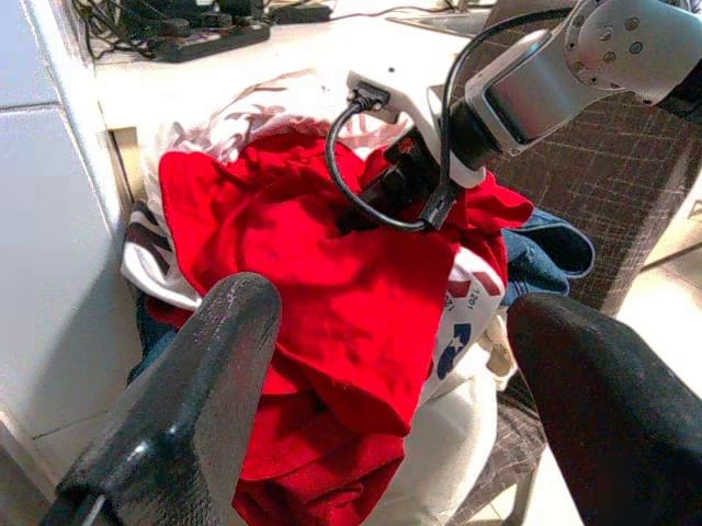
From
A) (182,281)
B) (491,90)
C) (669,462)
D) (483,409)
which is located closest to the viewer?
(669,462)

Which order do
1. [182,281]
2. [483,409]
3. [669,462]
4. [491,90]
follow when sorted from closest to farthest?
[669,462] < [491,90] < [182,281] < [483,409]

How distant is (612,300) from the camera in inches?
21.97

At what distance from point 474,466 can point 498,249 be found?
196 millimetres

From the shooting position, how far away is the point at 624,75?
235 millimetres

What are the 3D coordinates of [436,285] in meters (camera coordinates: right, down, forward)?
(0.054, 0.016, 0.298)

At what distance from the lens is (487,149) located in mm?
292

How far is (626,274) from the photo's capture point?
53.5 centimetres

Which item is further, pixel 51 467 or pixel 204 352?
pixel 51 467

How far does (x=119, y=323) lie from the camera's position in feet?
1.25

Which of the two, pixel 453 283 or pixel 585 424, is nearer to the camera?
pixel 585 424

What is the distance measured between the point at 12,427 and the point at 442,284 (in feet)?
1.28

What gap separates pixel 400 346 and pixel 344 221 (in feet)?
0.34

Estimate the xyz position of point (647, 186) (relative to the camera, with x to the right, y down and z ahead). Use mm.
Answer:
(319, -82, 484)

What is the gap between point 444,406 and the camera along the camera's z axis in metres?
0.36

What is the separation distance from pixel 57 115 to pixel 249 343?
28.5cm

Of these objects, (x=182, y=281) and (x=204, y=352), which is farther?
(x=182, y=281)

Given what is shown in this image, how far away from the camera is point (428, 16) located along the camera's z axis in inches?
41.25

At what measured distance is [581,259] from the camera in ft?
1.38

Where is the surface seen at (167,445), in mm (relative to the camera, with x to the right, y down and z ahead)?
(-23, 23, 55)

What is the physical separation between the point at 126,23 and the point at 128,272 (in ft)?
2.18

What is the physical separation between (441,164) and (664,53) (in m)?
0.13

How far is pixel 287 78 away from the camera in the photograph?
17.11 inches
